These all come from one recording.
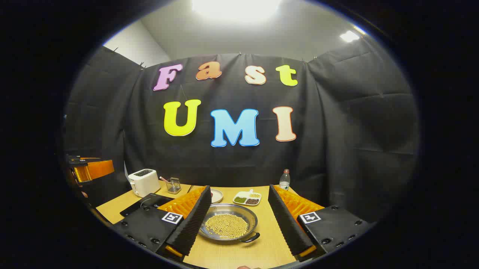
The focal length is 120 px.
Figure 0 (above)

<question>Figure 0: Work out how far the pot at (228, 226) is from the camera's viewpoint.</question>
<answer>Around 395 mm</answer>
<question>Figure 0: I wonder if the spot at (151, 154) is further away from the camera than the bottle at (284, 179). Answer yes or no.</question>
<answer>Yes</answer>
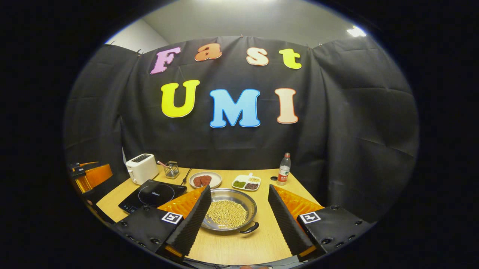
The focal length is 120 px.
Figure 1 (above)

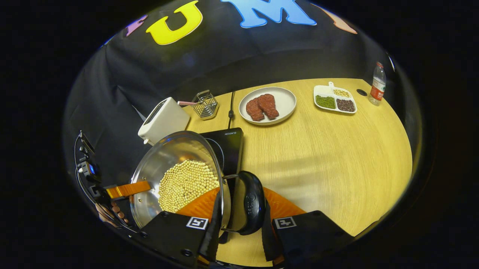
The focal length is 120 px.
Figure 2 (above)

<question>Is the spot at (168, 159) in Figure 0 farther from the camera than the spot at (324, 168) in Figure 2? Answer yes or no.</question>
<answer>Yes</answer>
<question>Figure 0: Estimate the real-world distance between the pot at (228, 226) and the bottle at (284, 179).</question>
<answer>Around 421 mm</answer>
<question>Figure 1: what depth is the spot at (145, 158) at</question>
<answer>Around 589 mm</answer>
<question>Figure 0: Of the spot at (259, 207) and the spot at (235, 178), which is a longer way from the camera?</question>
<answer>The spot at (235, 178)</answer>
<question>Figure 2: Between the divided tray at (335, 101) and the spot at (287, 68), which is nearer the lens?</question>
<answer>The divided tray at (335, 101)</answer>
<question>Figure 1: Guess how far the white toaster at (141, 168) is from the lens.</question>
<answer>Around 519 mm</answer>
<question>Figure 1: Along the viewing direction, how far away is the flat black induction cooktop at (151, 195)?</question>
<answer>Around 392 mm</answer>
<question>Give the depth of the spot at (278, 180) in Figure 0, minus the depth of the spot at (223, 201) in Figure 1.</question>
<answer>389 mm</answer>
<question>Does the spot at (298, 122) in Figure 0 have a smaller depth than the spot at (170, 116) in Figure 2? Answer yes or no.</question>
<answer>No</answer>
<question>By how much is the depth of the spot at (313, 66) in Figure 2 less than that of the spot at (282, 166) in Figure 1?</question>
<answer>256 mm</answer>
